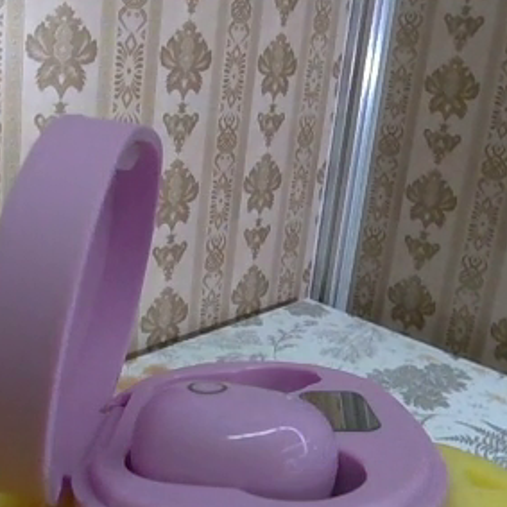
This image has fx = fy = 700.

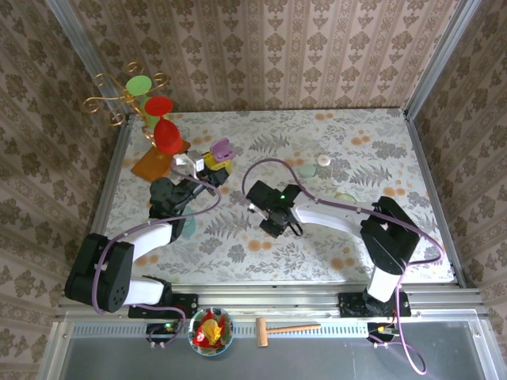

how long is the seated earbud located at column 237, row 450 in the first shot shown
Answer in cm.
2.1 cm
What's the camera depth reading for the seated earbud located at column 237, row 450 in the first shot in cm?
6.7 cm
